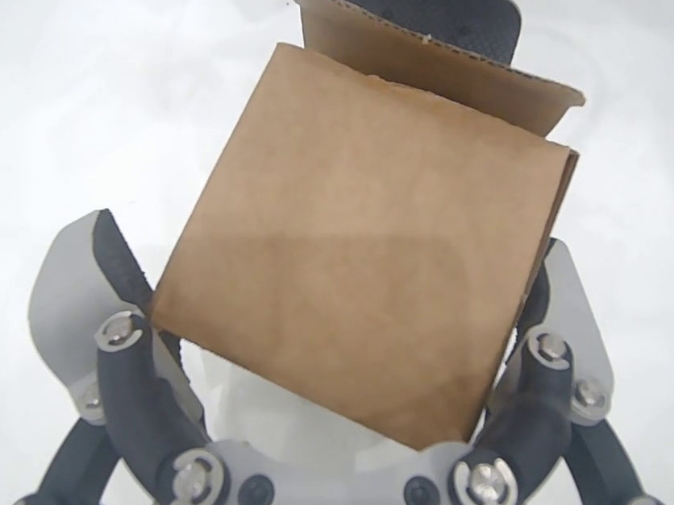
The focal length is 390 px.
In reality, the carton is 8.3 cm wide.
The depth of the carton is 9.4 cm.
